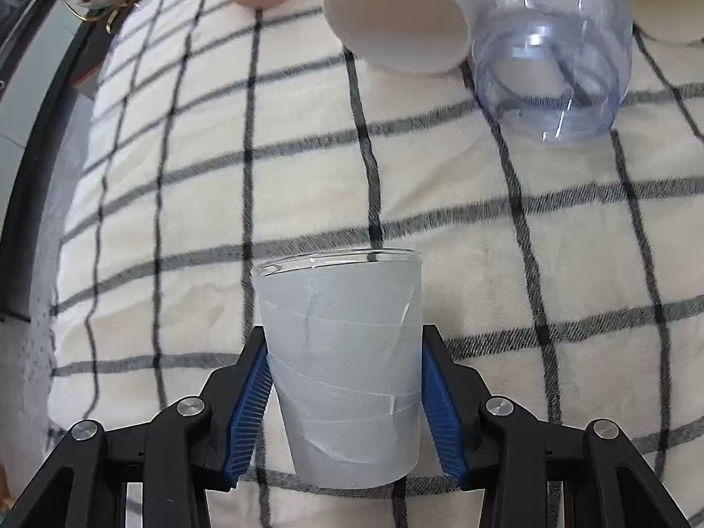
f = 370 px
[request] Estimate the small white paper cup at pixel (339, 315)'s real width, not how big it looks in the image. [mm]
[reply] 41 mm
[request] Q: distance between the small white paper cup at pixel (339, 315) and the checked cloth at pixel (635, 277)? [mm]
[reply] 117 mm
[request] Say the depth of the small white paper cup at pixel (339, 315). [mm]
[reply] 91 mm
